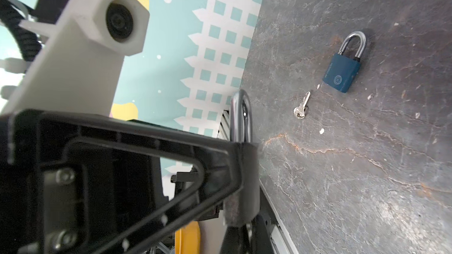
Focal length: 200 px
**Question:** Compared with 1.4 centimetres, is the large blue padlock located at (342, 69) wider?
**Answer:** yes

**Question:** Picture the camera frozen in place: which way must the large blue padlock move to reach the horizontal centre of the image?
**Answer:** left

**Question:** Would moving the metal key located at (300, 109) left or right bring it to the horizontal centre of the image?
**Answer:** left

